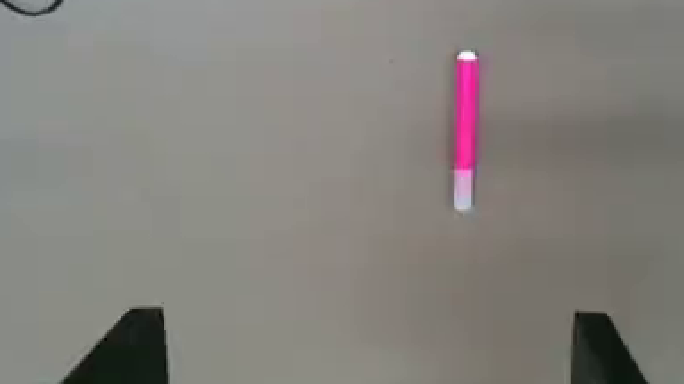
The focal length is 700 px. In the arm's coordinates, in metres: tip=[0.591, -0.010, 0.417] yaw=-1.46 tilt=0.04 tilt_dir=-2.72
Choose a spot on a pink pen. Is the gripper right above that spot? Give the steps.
Pink pen: pixel (465, 127)
Where the gripper would land: (403, 76)
Offset right in the image ≈ 0.050 m
Offset up in the image ≈ -0.041 m
Image right, in the arm's axes = (cos(yaw), sin(yaw)) = (cos(-1.46), sin(-1.46)) = (0.111, -0.994)
Image up, in the arm's axes = (-sin(yaw), cos(yaw)) = (0.994, 0.111)
Move = offset right × image right + offset up × image up = 0.050 × (0.111, -0.994) + (-0.041) × (0.994, 0.111) = (-0.035, -0.054) m
Goal = tip + move = (0.591, -0.010) + (-0.035, -0.054) = (0.556, -0.064) m
Distance to move = √((-0.035)² + (-0.054)²) = 0.064 m
Lined up (within 0.02 m)? 0.064 ≥ 0.02, so no
